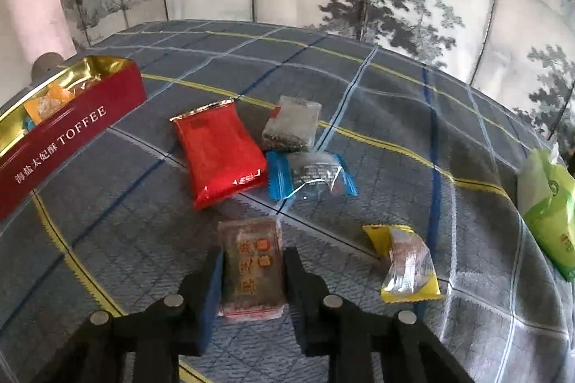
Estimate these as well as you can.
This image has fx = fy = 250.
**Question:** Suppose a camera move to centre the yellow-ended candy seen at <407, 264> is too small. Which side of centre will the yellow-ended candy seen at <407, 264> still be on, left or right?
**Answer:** right

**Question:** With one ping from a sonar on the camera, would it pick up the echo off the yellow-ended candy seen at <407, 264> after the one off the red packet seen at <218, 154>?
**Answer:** no

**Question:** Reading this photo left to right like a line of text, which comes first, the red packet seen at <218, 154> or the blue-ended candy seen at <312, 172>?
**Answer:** the red packet

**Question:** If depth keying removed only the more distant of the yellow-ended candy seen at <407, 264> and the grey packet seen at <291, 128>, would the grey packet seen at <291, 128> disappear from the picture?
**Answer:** yes

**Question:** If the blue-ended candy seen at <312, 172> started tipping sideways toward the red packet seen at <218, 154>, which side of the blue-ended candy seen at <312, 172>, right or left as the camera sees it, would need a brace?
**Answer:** left

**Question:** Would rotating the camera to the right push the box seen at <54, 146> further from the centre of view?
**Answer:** yes

